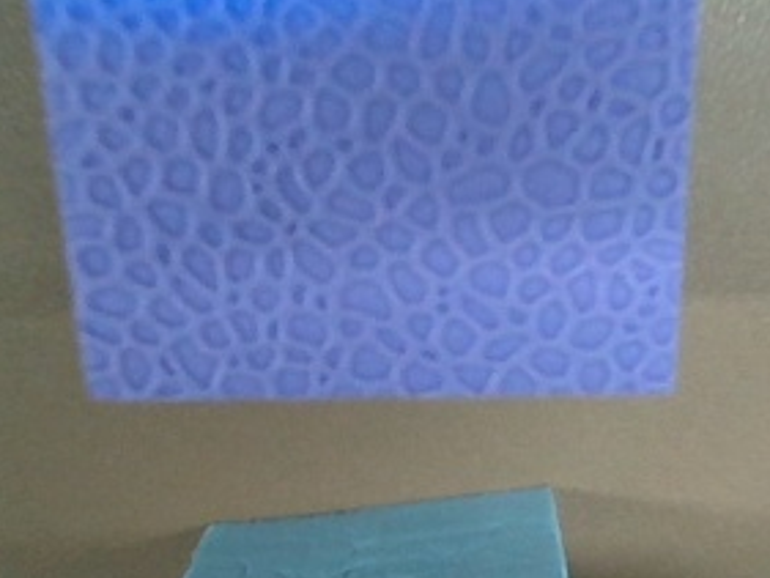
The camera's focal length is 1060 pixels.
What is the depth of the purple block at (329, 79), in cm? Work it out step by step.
Physical size ≈ 5.9 cm
Edges: (42, 79), (691, 79)
Apparent size = 691 - 42 = 649 px
Depth = focal length * physical size / apparent size = 1060 * 5.9 / 649 = 9.6 cm
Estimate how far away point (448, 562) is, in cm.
16.2
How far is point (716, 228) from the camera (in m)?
0.168
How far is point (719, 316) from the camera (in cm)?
17.4
